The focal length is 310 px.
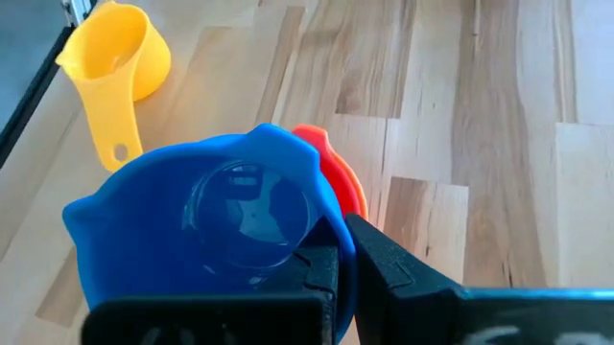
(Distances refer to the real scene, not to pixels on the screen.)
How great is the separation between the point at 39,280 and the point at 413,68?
297mm

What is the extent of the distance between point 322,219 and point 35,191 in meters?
0.266

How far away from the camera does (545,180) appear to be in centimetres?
17.2

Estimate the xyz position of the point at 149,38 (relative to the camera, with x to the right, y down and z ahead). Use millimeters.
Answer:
(-119, -98, 225)

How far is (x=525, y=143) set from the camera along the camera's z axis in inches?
7.13

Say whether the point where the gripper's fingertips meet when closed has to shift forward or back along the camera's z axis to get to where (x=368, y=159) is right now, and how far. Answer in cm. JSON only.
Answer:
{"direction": "forward", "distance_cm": 8.8}

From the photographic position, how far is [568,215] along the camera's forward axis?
16.3cm

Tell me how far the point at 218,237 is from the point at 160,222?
0.022 metres

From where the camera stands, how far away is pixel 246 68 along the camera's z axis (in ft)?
0.802

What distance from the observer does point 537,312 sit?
0.035 meters

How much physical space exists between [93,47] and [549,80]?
0.329m

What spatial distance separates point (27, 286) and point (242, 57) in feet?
0.738

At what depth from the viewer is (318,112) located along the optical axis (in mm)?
217

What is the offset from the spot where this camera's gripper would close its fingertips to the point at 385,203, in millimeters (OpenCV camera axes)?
(32, -1, 76)

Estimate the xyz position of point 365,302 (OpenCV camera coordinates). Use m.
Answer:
(0.013, 0.032, 0.077)

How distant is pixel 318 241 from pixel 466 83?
173 mm

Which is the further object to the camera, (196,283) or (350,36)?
(350,36)

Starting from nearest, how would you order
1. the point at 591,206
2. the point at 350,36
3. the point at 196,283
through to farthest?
the point at 196,283, the point at 591,206, the point at 350,36

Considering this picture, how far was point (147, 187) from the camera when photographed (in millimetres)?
94

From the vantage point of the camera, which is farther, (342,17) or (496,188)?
(342,17)

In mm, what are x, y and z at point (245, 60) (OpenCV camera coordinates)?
(-54, -90, 247)

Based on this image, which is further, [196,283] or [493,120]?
[493,120]

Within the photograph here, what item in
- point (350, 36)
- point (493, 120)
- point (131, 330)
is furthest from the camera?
point (350, 36)

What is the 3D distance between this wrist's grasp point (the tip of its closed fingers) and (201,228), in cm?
5.3

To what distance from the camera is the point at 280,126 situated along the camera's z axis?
0.219 m

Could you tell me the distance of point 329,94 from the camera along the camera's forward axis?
220mm

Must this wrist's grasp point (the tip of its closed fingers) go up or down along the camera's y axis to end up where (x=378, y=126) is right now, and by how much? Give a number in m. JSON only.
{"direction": "up", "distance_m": 0.049}
